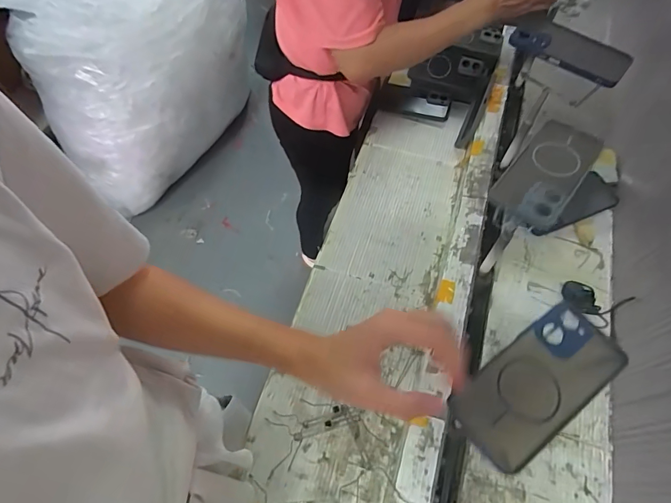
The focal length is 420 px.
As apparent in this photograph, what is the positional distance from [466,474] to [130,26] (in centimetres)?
168.5

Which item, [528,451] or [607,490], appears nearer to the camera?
[528,451]

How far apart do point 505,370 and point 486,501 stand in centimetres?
29.7

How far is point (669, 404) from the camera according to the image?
0.516 meters

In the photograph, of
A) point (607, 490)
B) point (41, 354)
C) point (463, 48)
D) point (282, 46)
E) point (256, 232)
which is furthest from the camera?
point (256, 232)

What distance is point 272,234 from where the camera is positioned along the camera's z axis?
186.9cm

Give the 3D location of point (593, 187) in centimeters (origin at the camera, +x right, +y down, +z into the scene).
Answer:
(50.0, -12.4, 81.0)

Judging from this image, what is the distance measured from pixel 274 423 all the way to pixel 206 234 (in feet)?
4.504

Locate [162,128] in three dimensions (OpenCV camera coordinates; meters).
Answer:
(-0.656, -0.468, 1.584)

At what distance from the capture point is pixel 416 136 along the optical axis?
1045mm

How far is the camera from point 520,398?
14.33 inches

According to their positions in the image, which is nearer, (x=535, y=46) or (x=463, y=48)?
(x=535, y=46)

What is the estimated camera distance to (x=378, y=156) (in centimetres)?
97.5

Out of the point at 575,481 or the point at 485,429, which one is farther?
the point at 575,481

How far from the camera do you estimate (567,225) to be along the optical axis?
752 mm

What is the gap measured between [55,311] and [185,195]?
1.904 metres

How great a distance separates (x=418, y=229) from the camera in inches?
34.03

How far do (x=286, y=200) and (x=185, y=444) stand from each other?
1.578 m

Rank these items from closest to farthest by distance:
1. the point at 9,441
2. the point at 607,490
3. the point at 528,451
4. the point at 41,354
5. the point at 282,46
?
the point at 9,441 < the point at 41,354 < the point at 528,451 < the point at 607,490 < the point at 282,46

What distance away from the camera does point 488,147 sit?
0.866m

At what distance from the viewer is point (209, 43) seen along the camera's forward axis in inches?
64.43

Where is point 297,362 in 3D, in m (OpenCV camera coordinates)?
(-0.033, 0.095, 0.358)

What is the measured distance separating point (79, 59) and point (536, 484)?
1728 millimetres
